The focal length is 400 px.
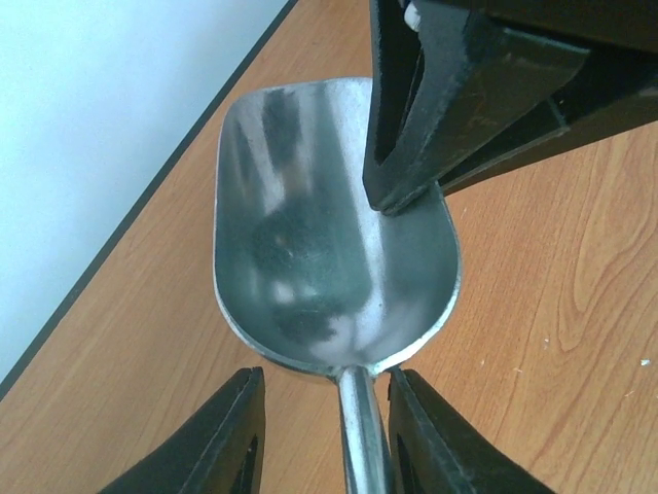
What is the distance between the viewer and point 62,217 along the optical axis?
384 mm

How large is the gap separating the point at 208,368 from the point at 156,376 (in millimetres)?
47

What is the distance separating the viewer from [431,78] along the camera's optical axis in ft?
0.230

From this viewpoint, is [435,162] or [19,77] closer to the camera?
[435,162]

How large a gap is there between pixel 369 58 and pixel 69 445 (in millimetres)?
431

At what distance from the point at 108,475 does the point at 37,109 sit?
0.979 ft

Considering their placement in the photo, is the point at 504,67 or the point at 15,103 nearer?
the point at 504,67

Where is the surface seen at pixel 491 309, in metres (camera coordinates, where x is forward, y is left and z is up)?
(0.253, -0.106, -0.038)

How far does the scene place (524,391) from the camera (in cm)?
22.7

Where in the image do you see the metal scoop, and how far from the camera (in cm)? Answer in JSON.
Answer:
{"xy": [329, 237], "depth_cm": 14.2}

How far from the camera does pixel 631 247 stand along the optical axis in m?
0.242

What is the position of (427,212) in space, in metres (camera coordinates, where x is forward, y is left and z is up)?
(0.105, -0.027, 0.010)

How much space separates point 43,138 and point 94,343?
0.184m

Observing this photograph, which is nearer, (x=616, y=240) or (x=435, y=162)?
(x=435, y=162)

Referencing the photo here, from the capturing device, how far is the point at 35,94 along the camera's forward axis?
331 millimetres

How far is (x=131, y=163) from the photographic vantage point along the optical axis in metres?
0.422

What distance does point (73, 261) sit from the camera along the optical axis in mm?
407

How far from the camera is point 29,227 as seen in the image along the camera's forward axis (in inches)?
14.29
